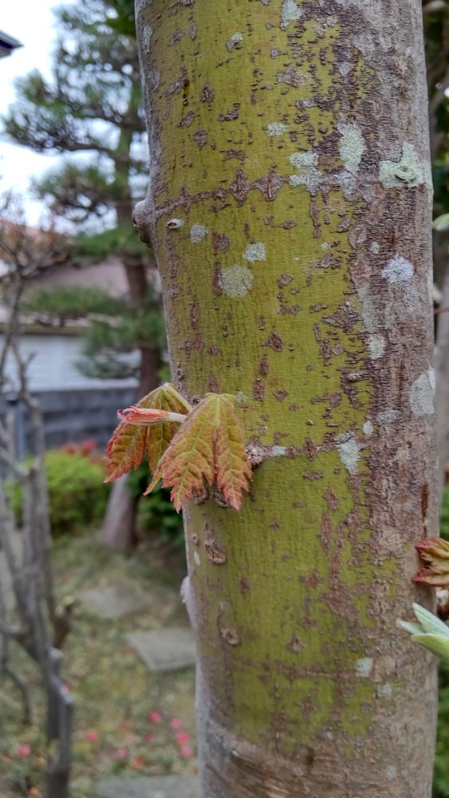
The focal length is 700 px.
does point column 290, row 93 sit closer to the lens than the stone stepping stone at column 115, row 600 does
Yes
camera to point column 428, row 493 distance pls
In m, please.
Around 0.898 m
How far is the stone stepping stone at column 115, row 600 from the green hedge at column 68, row 491? In m, please.
Around 1.061 m
Estimate depth: the green hedge at column 68, row 491. In m, please.
Around 4.193 m
